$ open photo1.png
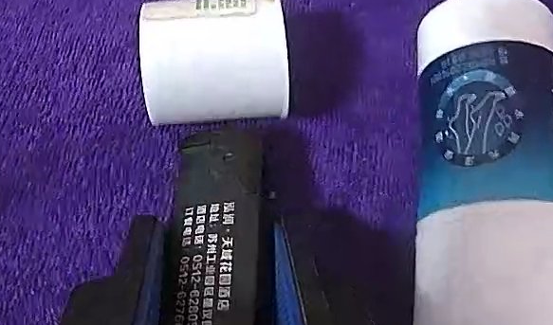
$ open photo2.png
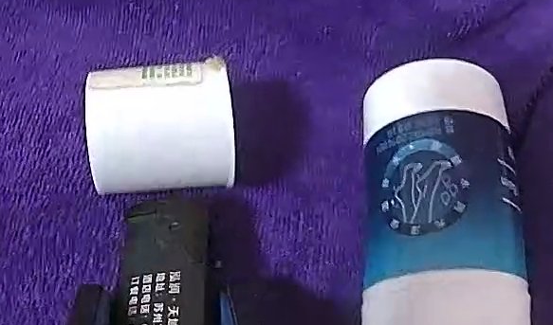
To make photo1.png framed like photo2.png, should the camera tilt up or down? Up.
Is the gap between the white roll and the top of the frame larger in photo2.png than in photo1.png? Yes.
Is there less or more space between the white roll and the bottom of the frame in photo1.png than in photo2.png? More.
